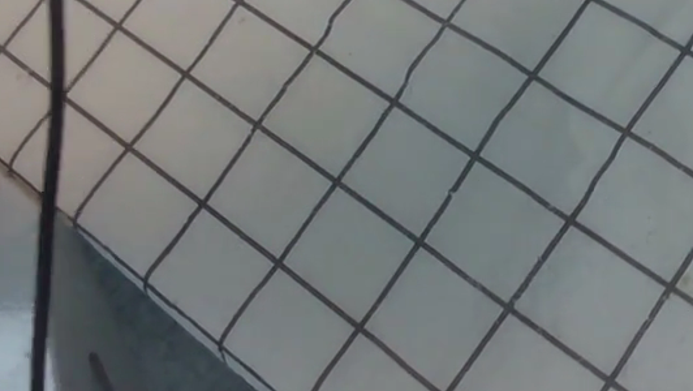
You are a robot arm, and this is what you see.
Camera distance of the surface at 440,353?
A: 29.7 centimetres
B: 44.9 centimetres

B

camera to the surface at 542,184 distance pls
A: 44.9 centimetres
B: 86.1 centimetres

A

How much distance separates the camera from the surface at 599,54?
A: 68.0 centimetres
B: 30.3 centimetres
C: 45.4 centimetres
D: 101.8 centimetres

C

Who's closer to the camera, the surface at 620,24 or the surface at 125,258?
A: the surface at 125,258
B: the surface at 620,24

B

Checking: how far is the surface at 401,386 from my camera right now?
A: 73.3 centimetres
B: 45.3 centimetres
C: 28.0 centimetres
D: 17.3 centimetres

B

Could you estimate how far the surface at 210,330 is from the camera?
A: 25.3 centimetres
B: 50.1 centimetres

B

